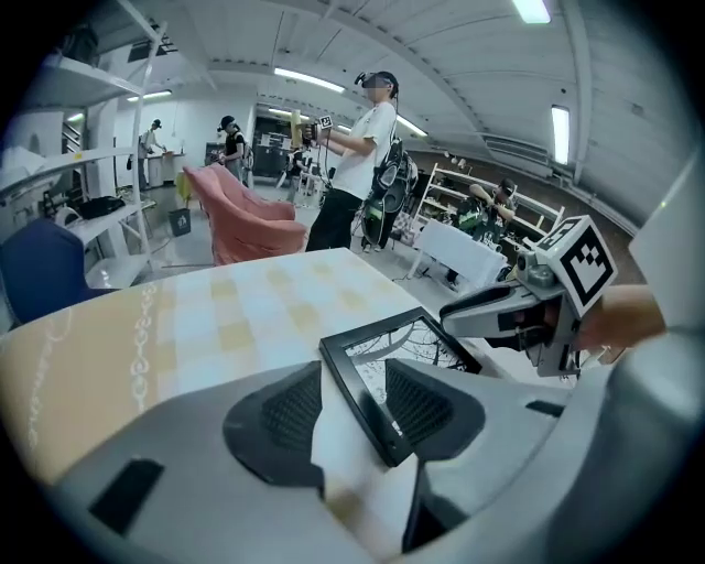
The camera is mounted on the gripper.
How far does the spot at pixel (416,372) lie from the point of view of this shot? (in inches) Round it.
About 3 inches from the camera.
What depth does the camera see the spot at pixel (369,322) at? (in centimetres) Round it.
20 centimetres, roughly.
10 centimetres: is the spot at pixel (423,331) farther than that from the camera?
yes
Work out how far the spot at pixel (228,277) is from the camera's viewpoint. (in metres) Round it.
Approximately 0.19 metres.
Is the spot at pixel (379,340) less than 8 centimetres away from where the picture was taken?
no
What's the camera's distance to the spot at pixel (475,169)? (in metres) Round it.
Close to 3.03 metres.
